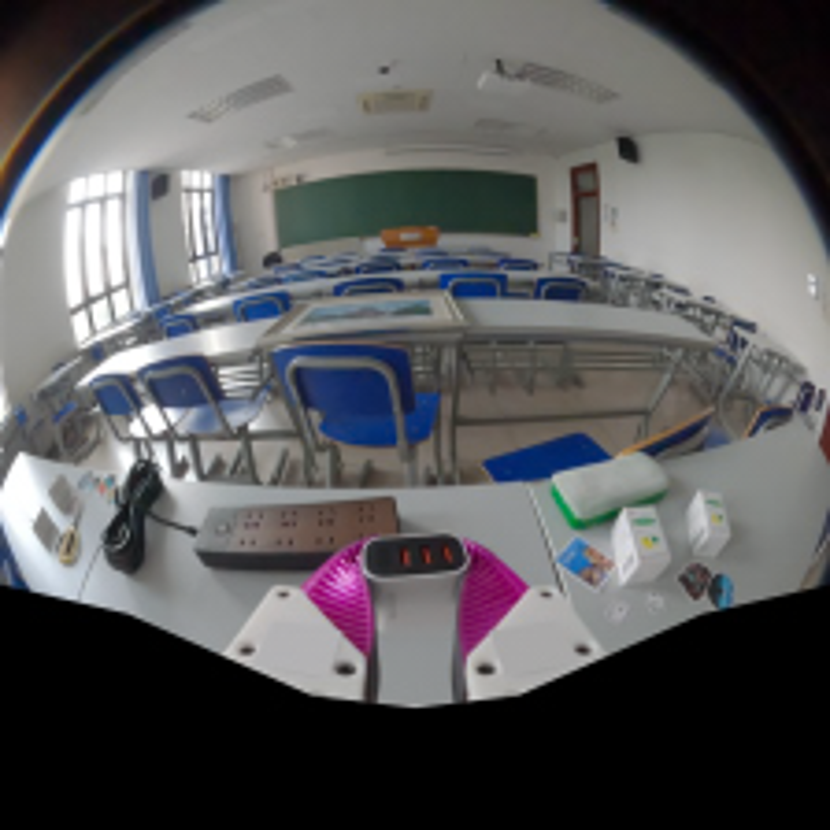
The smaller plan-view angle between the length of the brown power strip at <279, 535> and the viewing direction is 83°.
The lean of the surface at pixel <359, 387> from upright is 9°.
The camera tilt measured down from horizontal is 33°.
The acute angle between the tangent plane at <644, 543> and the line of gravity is 87°.
